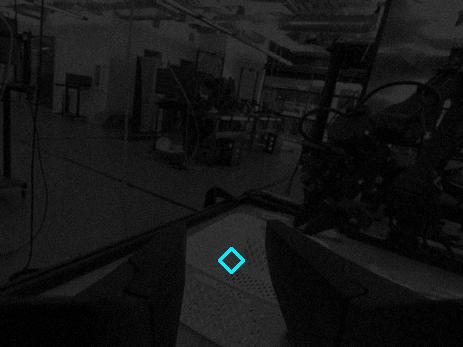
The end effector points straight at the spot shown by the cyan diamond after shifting 0.046 m right and 0.234 m down.
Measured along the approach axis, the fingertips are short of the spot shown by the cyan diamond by 0.317 m.
